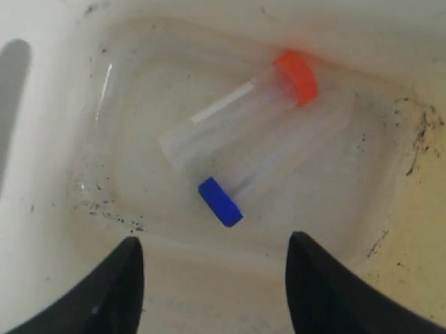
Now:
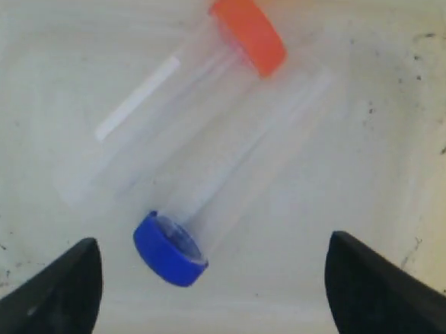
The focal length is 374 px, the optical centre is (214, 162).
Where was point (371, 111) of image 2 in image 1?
[363, 140]
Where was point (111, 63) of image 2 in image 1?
[206, 78]
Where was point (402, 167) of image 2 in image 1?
[379, 182]
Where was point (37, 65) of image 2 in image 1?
[160, 70]
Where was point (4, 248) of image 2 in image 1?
[99, 188]
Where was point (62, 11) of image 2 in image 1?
[185, 41]
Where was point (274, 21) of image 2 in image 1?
[312, 72]
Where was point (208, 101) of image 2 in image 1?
[261, 113]
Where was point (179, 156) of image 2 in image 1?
[234, 146]
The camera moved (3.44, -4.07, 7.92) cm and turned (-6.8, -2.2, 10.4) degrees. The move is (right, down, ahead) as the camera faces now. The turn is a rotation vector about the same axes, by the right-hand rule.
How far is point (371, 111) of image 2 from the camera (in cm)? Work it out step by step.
Same point in image 1: (363, 140)
Lens distortion: small
With the camera's turn undone = (363, 140) rotated by (6.8, 2.2, -10.4) degrees = (372, 65)
Disparity in y = 65 − 111 = -46 px
Pixels from centre = 65 − 162 = -97 px
Depth = (focal length × move down − pixels from centre × move ahead) / disparity = (374 × (-4.07) − (-97) × 7.92) / (-46) = (-1522.18 − (-768.24)) / (-46) = -753.94 / (-46) = 16.4 cm
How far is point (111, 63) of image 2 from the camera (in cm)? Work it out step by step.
Same point in image 1: (206, 78)
Lens distortion: small
With the camera's turn undone = (206, 78) rotated by (6.8, 2.2, -10.4) degrees = (201, 32)
Disparity in x = 201 − 111 = 90 px
Pixels from centre = 201 − 214 = -13 px
Depth = (focal length × move right − pixels from centre × move ahead) / disparity = (374 × 3.44 − (-13) × 7.92) / 90 = (1286.56 − (-102.96)) / 90 = 1389.52 / 90 = 15.4 cm
